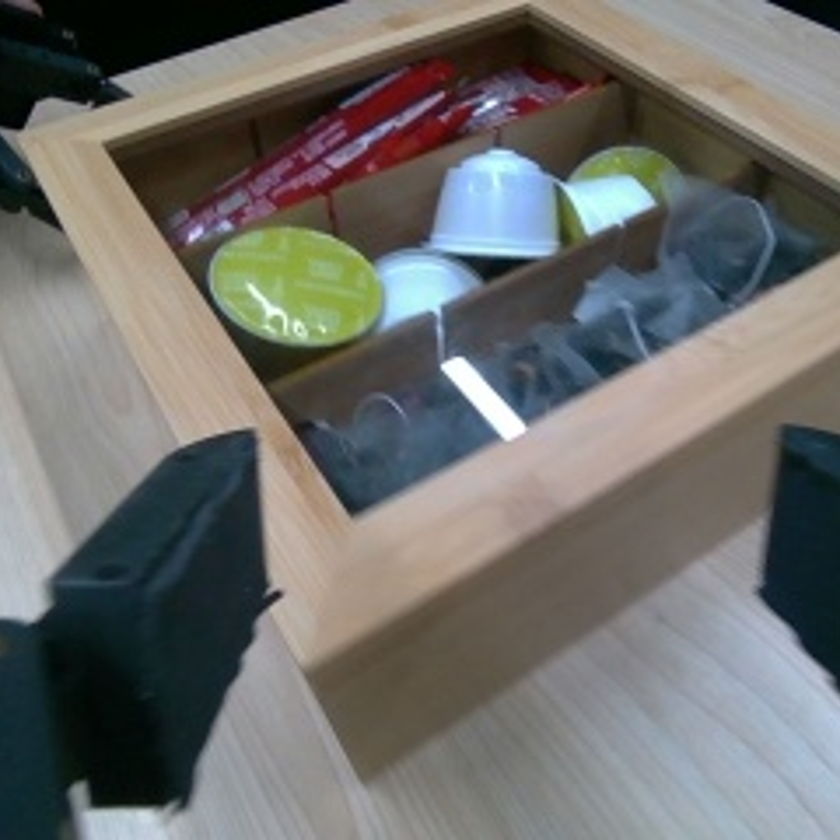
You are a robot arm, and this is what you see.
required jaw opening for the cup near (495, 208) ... 0.040 m
